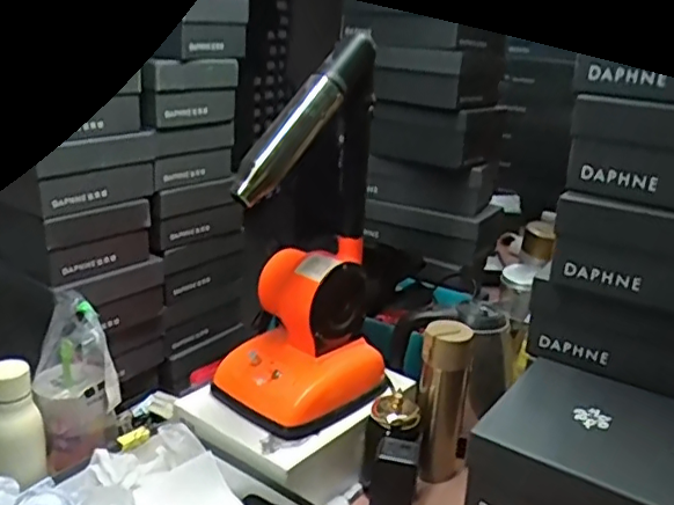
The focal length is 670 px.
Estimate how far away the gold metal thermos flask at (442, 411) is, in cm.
97.5
